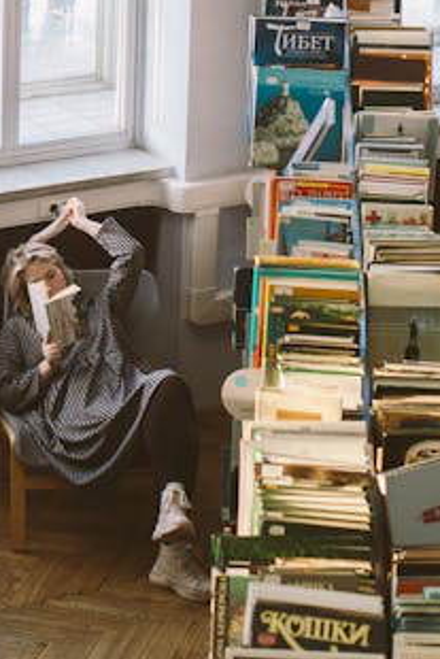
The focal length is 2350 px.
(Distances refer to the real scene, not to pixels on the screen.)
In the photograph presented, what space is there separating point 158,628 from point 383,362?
153 cm

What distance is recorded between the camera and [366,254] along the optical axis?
6788mm

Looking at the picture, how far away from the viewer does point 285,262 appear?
21.5ft

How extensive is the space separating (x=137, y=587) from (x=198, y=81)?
2.05 m

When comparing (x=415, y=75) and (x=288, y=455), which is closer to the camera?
(x=288, y=455)

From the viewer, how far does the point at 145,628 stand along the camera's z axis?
758 centimetres

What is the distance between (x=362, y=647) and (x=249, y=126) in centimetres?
358

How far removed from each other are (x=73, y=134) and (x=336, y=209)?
221 cm

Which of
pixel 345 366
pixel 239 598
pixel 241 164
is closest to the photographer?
pixel 239 598

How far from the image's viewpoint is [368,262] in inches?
264

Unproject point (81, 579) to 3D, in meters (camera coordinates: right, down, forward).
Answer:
(-0.46, 0.84, 7.89)

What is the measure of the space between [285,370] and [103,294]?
2138mm

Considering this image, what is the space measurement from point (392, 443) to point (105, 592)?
215 centimetres

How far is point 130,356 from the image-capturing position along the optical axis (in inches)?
318

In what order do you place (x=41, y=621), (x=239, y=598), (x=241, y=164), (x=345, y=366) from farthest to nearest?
(x=241, y=164), (x=41, y=621), (x=345, y=366), (x=239, y=598)

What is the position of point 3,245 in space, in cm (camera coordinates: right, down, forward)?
(-81, -31, 875)

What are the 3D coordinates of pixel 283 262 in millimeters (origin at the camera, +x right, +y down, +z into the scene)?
(178, -187, 6561)

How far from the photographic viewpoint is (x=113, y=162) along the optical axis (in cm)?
900

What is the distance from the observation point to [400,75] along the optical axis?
7.82 metres

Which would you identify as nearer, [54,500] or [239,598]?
[239,598]

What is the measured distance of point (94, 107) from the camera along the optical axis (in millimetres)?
9110

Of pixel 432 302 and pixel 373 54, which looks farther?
pixel 373 54

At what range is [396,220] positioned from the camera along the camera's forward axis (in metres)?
7.11
